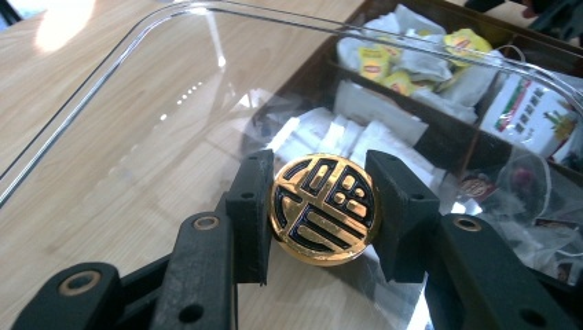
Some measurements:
What's the distance from my viewpoint to point (35, 274)? Use a full sentence. Measured from the camera, point (35, 274) is 7.6 in away.
Could you estimate how far point (88, 211) is from the camera? Use a full sentence. The camera is separated from point (88, 211) by 8.5 in.
Report the depth value at point (301, 282). Use a full sentence. The camera's distance to point (301, 282) comes out to 7.8 in.
